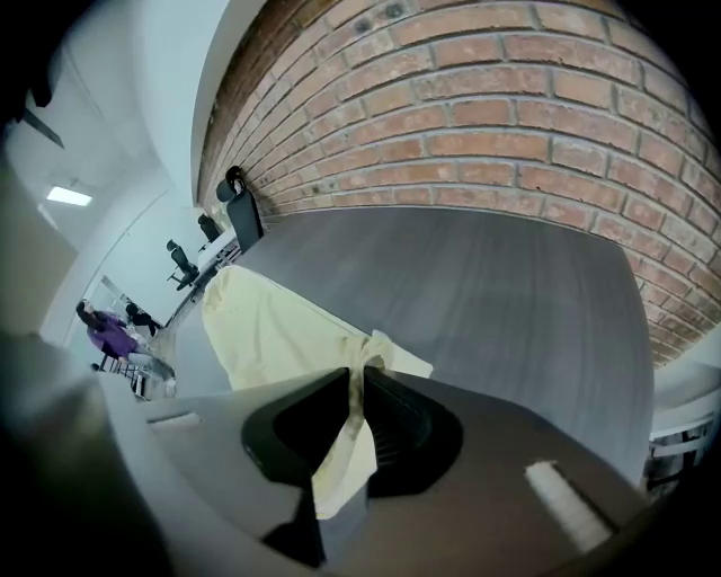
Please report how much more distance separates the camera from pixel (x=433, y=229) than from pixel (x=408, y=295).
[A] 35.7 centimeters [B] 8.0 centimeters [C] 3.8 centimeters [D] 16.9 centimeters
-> B
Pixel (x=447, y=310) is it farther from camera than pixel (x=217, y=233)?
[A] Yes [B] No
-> B
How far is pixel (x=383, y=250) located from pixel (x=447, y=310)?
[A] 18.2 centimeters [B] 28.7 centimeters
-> A
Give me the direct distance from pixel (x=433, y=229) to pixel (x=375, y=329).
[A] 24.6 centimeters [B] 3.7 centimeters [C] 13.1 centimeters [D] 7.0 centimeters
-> A
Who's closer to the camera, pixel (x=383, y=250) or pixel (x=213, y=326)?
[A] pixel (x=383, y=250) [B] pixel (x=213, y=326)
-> A
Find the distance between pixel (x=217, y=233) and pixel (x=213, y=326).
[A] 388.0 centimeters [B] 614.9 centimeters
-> A
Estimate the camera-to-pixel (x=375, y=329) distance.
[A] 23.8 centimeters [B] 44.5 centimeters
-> A
